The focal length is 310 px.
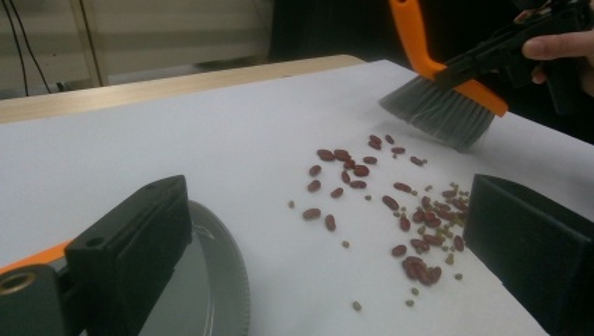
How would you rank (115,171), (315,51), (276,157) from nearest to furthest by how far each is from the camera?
(115,171)
(276,157)
(315,51)

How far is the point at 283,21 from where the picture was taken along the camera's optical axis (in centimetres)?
149.5

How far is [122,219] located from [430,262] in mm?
229

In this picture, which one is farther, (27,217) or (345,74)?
(345,74)

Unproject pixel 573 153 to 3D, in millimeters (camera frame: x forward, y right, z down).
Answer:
(440, 403, -22)

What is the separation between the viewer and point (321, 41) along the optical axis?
1.423 m

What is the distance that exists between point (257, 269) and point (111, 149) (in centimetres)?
18.5

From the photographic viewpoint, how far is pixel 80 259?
2.17 inches

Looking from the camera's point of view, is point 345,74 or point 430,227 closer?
point 430,227

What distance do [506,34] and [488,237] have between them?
332 mm

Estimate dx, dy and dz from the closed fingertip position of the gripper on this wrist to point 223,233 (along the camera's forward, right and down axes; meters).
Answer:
(0.079, -0.056, 0.034)

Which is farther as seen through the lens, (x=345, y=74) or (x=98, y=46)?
(x=98, y=46)

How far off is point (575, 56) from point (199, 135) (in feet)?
1.252

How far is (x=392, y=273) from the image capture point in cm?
22.0

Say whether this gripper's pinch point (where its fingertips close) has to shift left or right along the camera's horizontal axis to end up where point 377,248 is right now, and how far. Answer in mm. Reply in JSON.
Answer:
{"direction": "right", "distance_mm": 53}

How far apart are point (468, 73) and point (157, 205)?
343mm

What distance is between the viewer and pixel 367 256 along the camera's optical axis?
0.229 meters

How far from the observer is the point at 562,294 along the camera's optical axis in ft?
0.204

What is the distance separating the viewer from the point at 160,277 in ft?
0.237

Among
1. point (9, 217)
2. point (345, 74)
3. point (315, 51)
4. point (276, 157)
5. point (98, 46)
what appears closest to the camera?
point (9, 217)

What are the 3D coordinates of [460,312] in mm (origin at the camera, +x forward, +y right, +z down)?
(204, 110, 98)

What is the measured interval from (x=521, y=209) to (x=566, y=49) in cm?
29.2

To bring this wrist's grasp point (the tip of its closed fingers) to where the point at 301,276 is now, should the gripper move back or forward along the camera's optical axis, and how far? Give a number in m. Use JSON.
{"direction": "forward", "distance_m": 0.094}

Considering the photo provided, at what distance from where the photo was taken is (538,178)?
365 millimetres

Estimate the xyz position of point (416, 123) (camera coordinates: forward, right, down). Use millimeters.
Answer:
(381, 150, -56)

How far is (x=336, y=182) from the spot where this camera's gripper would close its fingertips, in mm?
184

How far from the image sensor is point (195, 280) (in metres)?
0.189
